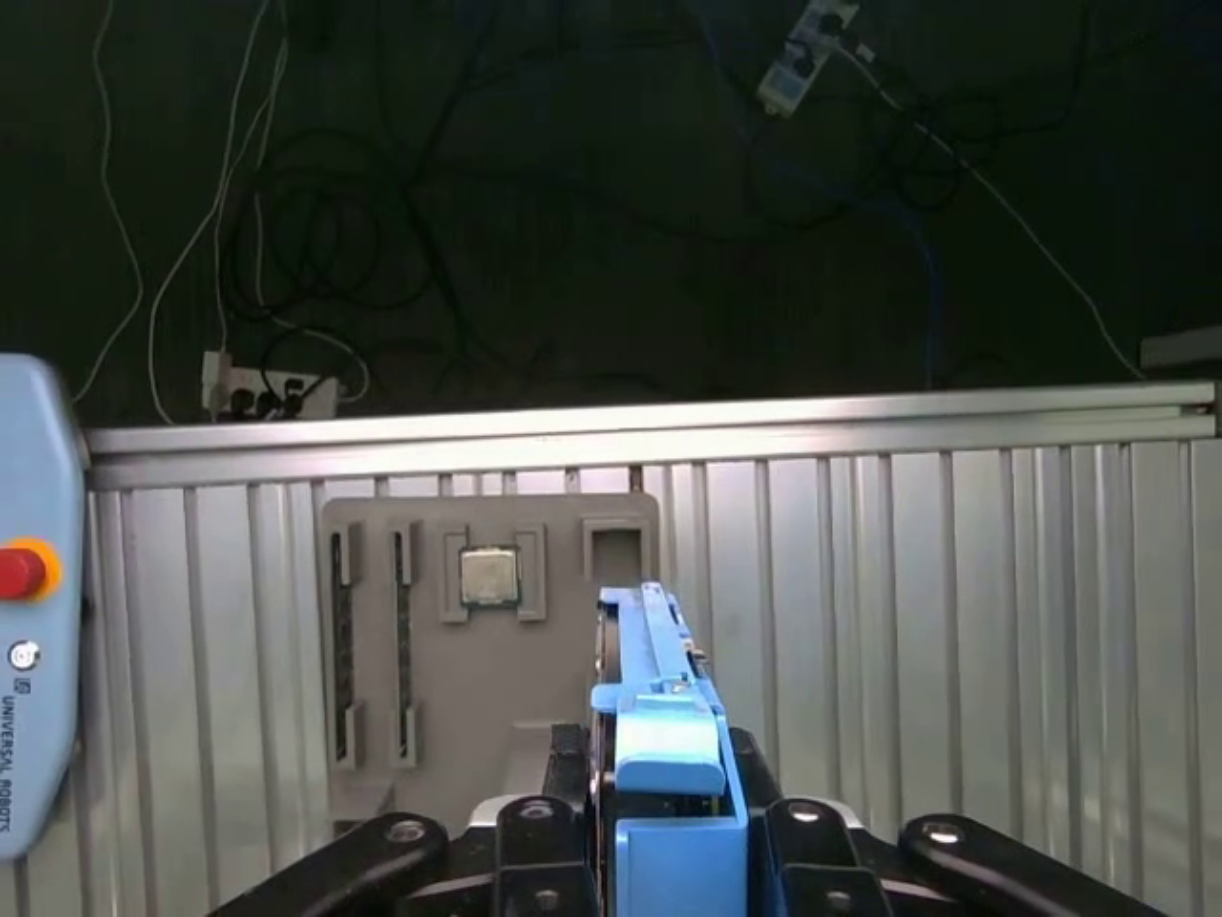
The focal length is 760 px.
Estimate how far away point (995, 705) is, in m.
0.491
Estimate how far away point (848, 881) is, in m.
0.093
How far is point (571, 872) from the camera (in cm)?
9.4
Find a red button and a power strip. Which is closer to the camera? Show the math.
Red button: pixel (23, 572), depth ~ 41.5 cm
Power strip: pixel (222, 381), depth ~ 127.1 cm
Comparison: 41.5 < 127.1
Closer to the camera: red button
